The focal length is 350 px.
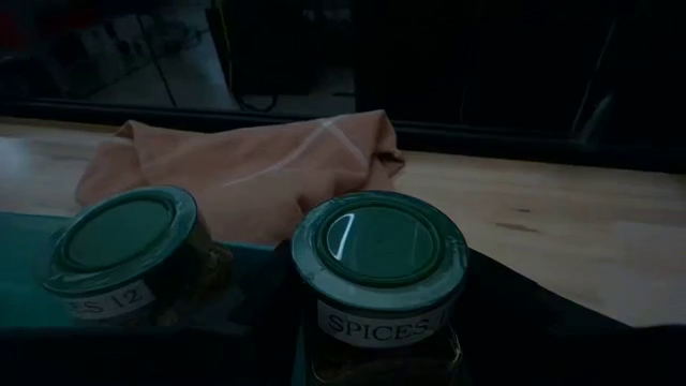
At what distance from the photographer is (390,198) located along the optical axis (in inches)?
3.87

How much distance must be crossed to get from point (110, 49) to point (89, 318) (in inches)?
147.73

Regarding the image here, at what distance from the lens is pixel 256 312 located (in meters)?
0.06

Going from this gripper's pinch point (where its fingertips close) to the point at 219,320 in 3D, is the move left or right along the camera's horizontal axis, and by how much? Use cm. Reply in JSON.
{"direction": "left", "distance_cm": 3.2}

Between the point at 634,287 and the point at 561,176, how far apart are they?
0.339 ft

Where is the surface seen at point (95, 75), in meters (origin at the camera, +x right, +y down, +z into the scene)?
(-2.062, -0.980, 2.852)

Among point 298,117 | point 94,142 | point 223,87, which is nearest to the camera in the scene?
point 298,117

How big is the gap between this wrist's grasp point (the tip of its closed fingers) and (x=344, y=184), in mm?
137

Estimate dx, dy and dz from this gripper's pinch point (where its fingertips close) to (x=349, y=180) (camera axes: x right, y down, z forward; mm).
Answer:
(-8, -28, 142)

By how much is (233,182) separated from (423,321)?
222 millimetres

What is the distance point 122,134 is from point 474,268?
34.8 cm

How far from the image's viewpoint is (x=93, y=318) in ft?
0.31

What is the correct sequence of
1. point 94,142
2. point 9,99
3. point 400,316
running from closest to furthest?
point 400,316 → point 94,142 → point 9,99

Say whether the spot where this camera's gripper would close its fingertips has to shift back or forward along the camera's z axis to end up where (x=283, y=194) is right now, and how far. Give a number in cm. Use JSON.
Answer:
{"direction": "forward", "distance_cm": 9.4}

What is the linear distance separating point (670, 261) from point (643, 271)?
0.02m

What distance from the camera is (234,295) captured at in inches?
2.74

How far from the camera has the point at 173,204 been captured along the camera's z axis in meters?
0.11

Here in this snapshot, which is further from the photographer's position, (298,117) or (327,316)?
(298,117)

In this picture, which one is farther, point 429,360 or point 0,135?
point 0,135

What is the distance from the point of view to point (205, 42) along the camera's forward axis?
3.39 meters

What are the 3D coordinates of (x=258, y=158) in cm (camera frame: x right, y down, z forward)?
(-7.3, -3.1, 29.3)

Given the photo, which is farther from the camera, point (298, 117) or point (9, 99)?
point (9, 99)

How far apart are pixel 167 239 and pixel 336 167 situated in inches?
6.79

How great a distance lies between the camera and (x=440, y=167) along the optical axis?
11.62 inches

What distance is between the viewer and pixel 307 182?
21.9cm

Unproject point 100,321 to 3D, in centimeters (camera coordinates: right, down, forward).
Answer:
(-6.8, 3.5, 9.6)

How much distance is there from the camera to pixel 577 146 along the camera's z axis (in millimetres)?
279
